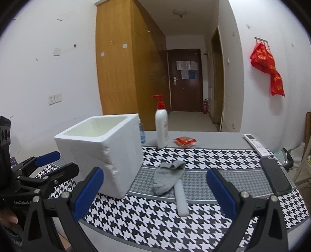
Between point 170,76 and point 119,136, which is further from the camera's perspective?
point 170,76

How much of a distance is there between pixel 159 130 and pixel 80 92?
4.375 ft

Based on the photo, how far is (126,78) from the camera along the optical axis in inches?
57.51

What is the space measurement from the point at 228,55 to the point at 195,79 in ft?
7.249

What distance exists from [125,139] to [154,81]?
7.169 ft

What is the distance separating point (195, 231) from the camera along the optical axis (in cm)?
15.8

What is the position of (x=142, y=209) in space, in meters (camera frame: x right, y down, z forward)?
(-0.028, 0.182, 0.225)

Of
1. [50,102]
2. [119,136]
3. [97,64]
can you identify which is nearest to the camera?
[119,136]

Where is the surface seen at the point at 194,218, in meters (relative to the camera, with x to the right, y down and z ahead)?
(0.080, 0.185, 0.190)

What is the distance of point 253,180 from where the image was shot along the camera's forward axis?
0.241 metres

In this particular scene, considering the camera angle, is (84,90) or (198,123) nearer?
(84,90)

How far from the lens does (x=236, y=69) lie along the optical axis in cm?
116.2

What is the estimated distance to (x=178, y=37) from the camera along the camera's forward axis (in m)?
3.146

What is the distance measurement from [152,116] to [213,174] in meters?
2.113

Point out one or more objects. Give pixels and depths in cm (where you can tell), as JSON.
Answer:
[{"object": "red packet", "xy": [185, 141], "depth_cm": 46.2}, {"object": "remote", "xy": [256, 145], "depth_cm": 36.8}, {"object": "black phone", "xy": [275, 175]}, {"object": "white foam strip", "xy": [182, 199], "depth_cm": 23.4}, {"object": "grey sock", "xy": [167, 178], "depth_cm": 30.2}, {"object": "white pump bottle", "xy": [162, 128], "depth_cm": 44.3}]

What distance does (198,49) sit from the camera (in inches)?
122.58

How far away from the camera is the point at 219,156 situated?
14.97 inches

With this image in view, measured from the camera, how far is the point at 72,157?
0.766ft
